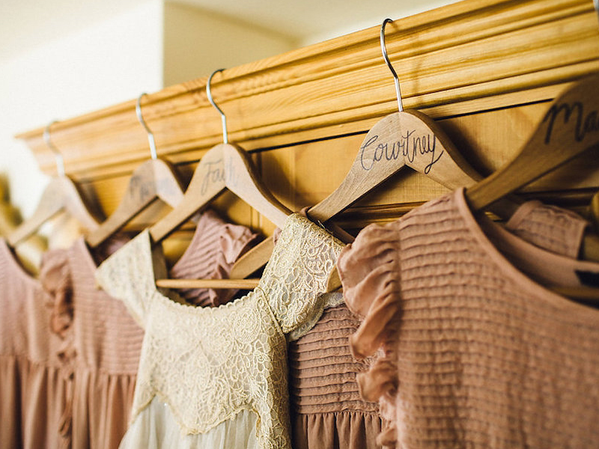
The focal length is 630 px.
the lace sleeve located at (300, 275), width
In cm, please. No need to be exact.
7 cm
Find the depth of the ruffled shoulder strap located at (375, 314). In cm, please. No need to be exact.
51 cm
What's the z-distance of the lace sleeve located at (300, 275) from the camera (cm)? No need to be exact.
60 cm
